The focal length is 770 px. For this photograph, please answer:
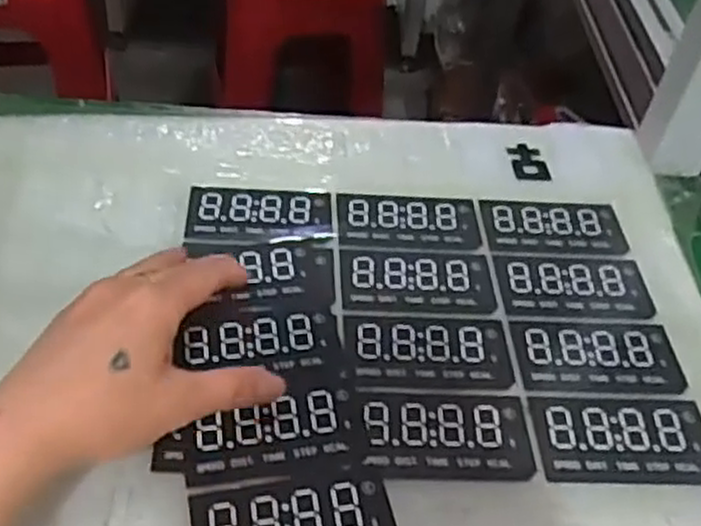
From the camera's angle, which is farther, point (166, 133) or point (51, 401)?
point (166, 133)

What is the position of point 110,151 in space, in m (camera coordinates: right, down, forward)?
(-0.162, -0.075, 0.514)

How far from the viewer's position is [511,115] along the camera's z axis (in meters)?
1.570

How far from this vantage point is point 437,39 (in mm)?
1812

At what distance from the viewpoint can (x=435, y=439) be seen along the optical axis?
1.286 ft

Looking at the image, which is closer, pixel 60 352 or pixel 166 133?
pixel 60 352

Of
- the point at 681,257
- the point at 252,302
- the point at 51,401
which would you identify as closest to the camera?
the point at 51,401

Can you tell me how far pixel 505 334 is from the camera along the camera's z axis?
0.445m

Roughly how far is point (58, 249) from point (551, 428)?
29.6 centimetres

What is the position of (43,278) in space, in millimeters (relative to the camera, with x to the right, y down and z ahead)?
(-176, 9, 435)

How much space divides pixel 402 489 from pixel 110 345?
155 mm

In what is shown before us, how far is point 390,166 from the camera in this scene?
54.8 centimetres

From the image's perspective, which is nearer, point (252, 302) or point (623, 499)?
point (623, 499)

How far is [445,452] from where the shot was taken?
38.8 centimetres

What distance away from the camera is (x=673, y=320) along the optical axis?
46.6cm

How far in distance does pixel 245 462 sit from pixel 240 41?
1.199 m

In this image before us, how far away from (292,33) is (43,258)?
42.35 inches

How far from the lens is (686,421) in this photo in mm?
416

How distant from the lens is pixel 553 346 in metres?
0.443

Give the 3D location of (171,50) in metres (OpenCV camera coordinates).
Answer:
(-0.519, -0.616, 2.221)

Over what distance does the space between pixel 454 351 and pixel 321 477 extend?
0.360ft

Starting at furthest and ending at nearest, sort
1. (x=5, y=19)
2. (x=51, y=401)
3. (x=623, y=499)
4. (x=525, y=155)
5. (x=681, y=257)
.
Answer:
(x=5, y=19) > (x=525, y=155) > (x=681, y=257) > (x=623, y=499) > (x=51, y=401)

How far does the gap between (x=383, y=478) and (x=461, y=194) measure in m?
0.227
